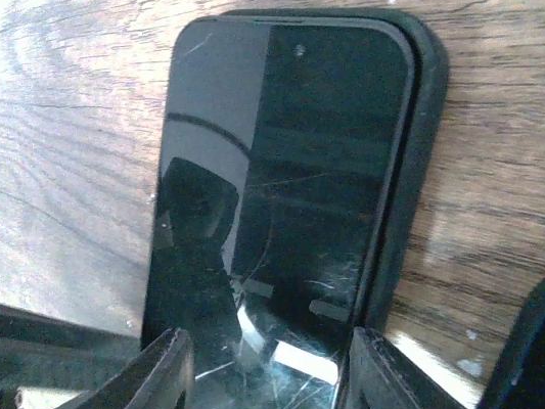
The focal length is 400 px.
Tell me the distance between the camera and the phone near <278, 189>.
[1] 0.05 metres
[2] 0.10 metres
Answer:
2
Do you think the surface at <72, 373> or the surface at <491, 34> is closer to the camera?
[1] the surface at <72, 373>
[2] the surface at <491, 34>
Answer:
2
Give the depth of the surface at <469, 289> relative to the camera.
[1] 0.09 metres
[2] 0.23 metres
[3] 0.15 metres
Answer:
1
depth check: the surface at <517, 371> beyond the surface at <271, 279>?
[1] No
[2] Yes
Answer:
1
The surface at <239, 192>: less than 0.07 metres from camera?
[1] No
[2] Yes
Answer:
1
